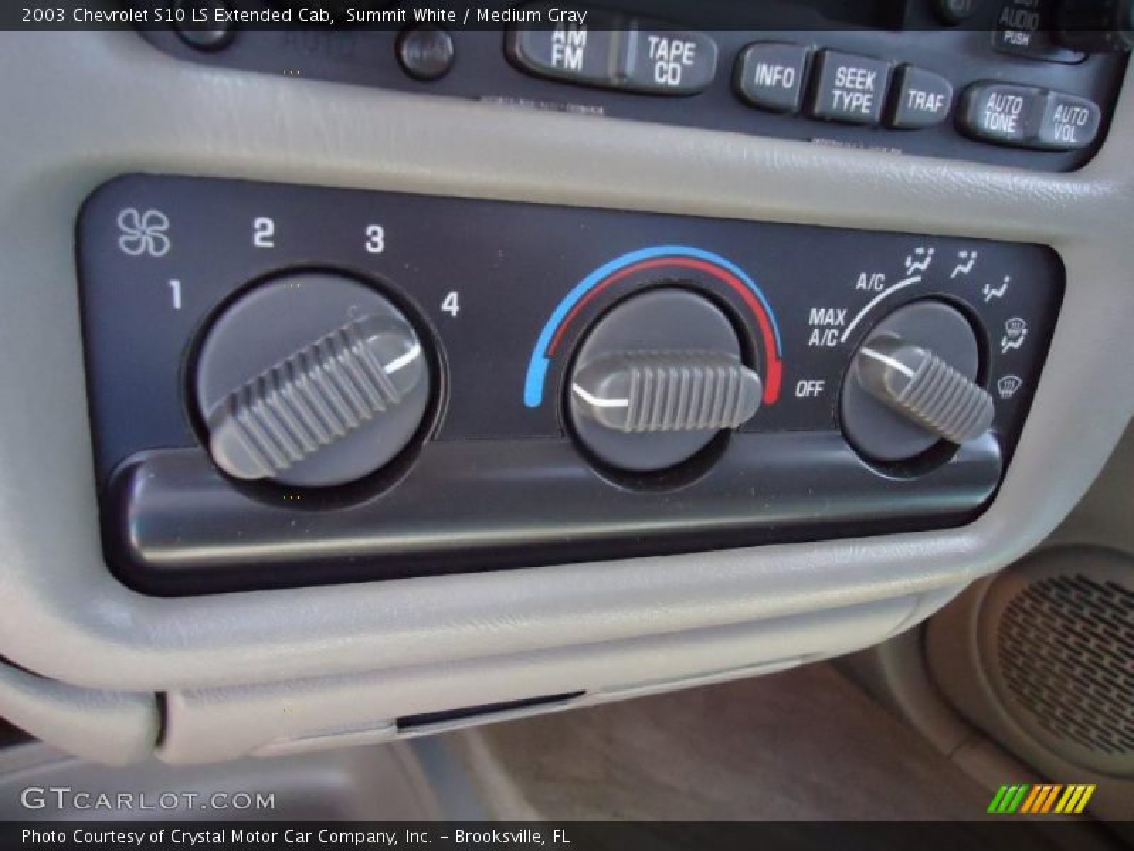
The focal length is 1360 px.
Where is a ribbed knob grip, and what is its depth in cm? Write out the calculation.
Position in the image: (315, 397)
Edges: (213, 457), (414, 341)
Apparent size = √((414 − 213)² + (457 − 341)²) = 232 px
Real size ≈ 4.4 cm
Distance = focal length × real size ÷ apparent size = 1360 × 4.4 ÷ 232 = 25.8 cm
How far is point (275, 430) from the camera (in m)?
0.26
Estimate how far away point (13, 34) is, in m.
0.23
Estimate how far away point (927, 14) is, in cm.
28.3
